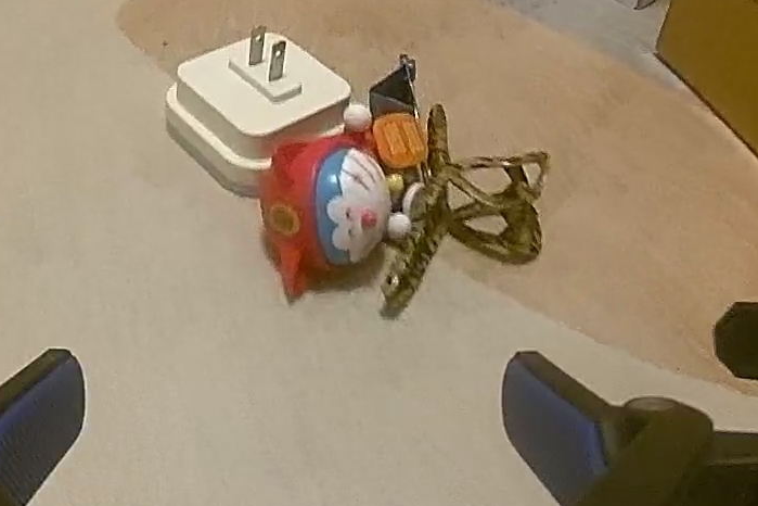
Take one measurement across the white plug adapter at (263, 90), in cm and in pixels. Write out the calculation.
True size ≈ 6.5 cm
Opposite edges: (195, 159), (304, 50)
Size in pixels = √((304 − 195)² + (159 − 50)²) = 154 px
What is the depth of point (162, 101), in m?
0.349
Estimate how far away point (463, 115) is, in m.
0.360
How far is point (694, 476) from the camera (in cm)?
7.9
